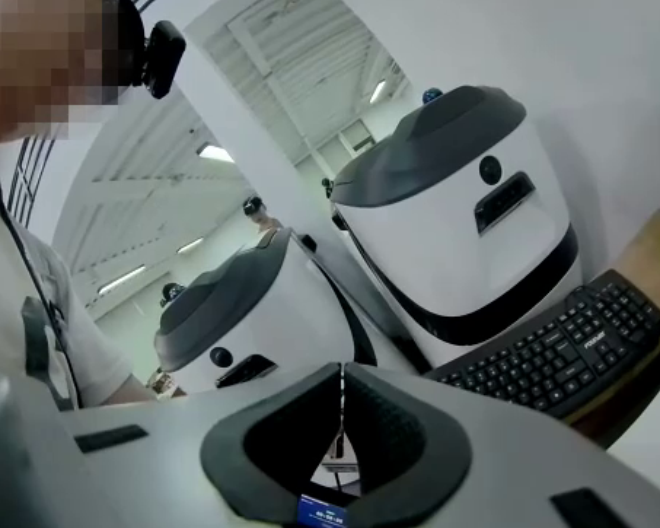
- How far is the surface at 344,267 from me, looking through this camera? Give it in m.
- It's 1.185 metres away.
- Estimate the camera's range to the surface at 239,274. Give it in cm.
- Maybe 46.0 centimetres.
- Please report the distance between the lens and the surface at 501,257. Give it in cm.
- Looks like 38.0 centimetres.
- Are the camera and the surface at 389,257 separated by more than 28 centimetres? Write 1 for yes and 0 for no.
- 1
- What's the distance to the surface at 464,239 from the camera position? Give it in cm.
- Roughly 37.5 centimetres.
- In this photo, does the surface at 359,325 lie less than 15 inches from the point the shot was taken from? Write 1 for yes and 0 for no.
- 0
